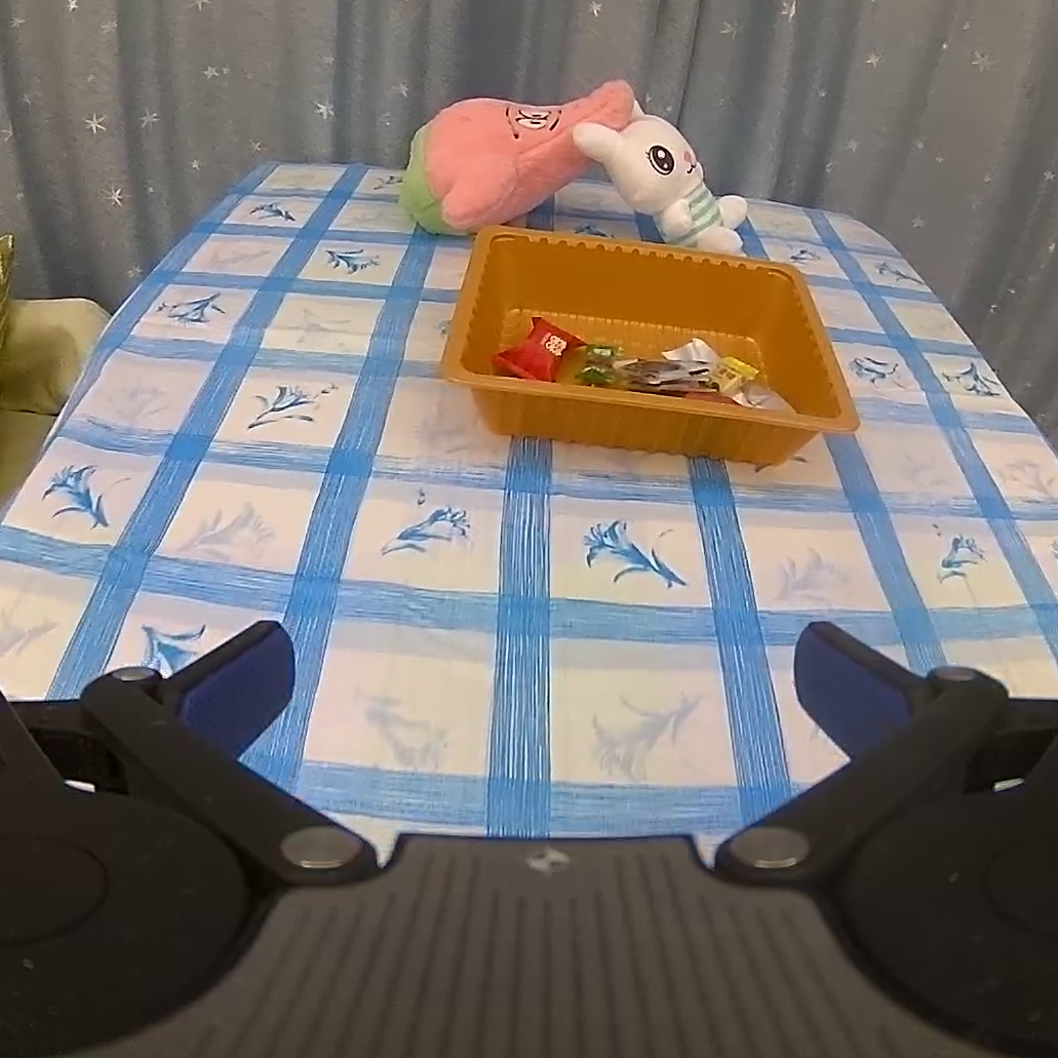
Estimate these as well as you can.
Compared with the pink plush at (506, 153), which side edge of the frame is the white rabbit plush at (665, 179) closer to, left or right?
right

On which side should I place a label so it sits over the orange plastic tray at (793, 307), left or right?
right

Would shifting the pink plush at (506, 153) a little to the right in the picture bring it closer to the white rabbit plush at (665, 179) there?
yes

